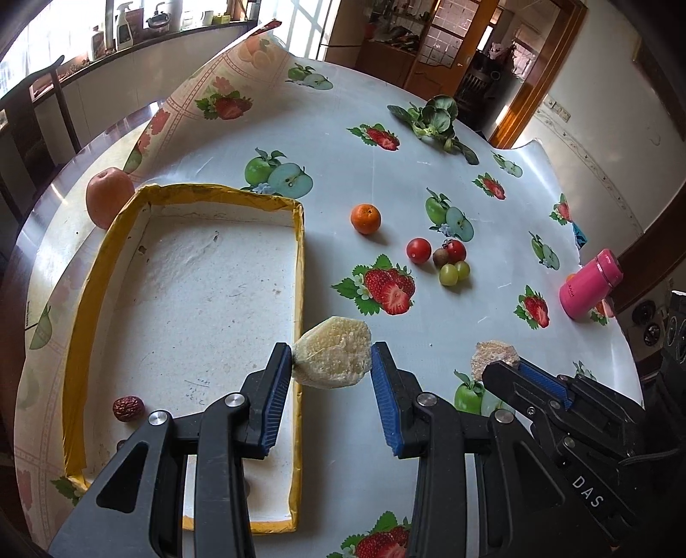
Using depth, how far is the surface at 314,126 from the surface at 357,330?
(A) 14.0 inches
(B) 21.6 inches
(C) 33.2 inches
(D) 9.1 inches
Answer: A
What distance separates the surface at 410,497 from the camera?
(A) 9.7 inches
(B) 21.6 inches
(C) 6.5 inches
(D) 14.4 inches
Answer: C
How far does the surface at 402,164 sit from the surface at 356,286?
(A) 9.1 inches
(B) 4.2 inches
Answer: A
